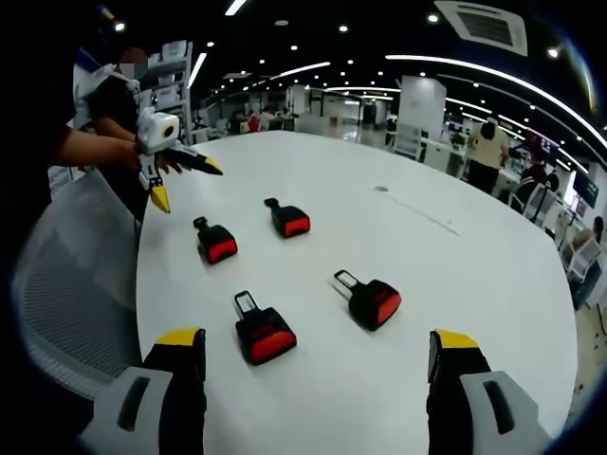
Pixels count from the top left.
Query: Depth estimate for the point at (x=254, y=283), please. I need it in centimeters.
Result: It's roughly 25.7 cm from the lens.
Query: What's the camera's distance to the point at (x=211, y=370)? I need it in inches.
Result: It's 6.1 in away.
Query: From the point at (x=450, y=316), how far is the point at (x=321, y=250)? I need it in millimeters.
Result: approx 222 mm
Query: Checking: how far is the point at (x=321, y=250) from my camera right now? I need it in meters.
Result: Somewhere near 0.319 m.
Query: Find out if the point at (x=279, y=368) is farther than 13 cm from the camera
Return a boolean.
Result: True
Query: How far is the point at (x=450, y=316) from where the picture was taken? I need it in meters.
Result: I'd say 0.212 m.
